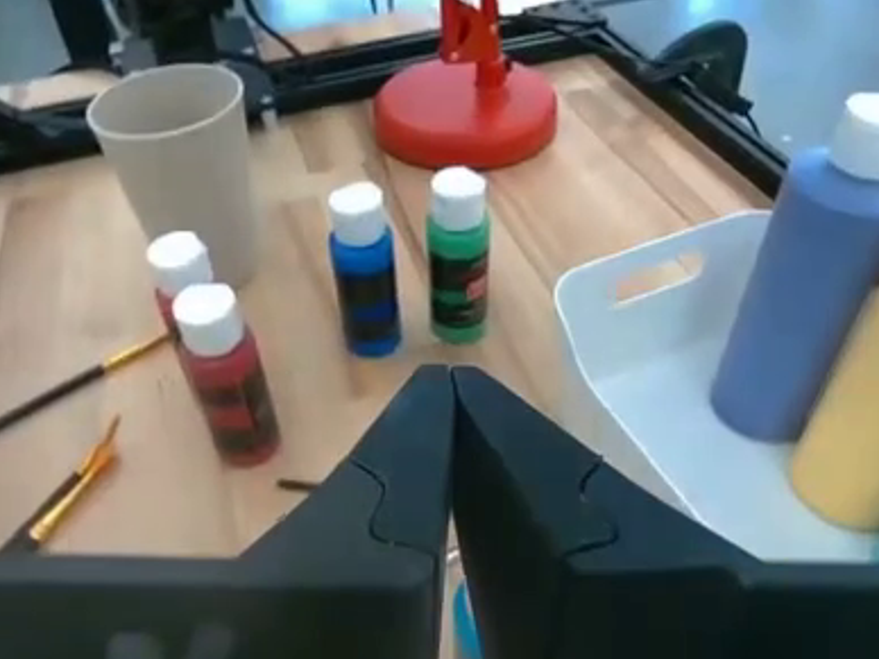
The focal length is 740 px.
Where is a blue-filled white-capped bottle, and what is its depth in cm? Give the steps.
Pixel: (361, 241)
Edge pixels: (333, 275), (393, 265)
Span in pixels = sqrt((393 - 333)^2 + (275 - 265)^2) = 61 px
Physical span: about 3.2 cm
Depth = focal length * physical span / span in pixels = 740 * 3.2 / 61 = 38.8 cm
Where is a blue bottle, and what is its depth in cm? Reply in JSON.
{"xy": [855, 195], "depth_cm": 26.4}
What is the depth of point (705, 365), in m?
0.394
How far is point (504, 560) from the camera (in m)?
0.075
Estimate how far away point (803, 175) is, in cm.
27.9
